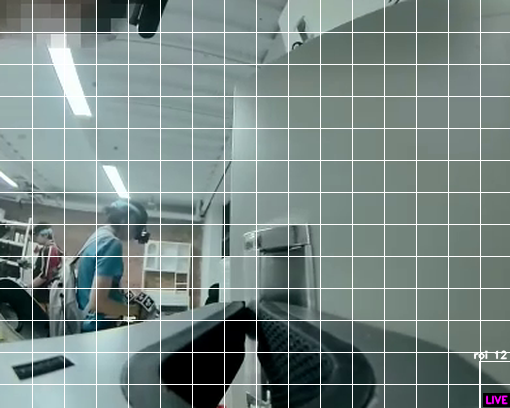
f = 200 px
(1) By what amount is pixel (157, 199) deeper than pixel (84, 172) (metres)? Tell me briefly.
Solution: About 1.33 m further away.
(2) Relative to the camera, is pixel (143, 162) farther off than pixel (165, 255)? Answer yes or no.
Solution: no
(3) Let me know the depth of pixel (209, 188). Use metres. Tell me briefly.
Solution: 3.72 m or so.
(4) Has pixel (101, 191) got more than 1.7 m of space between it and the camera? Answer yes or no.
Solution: yes
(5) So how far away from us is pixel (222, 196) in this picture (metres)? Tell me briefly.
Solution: 3.60 m from the camera.
